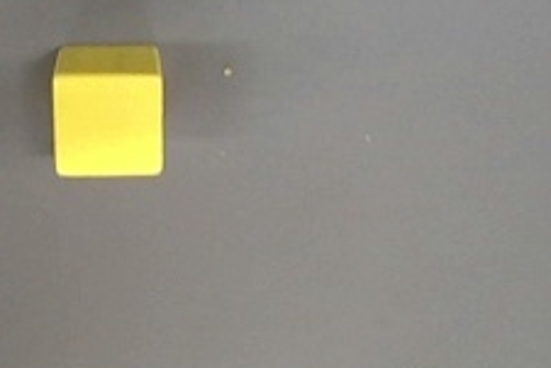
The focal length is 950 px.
To fit around the small yellow block, the fingers should spread 48 mm.
The small yellow block is at a depth of 422 mm.
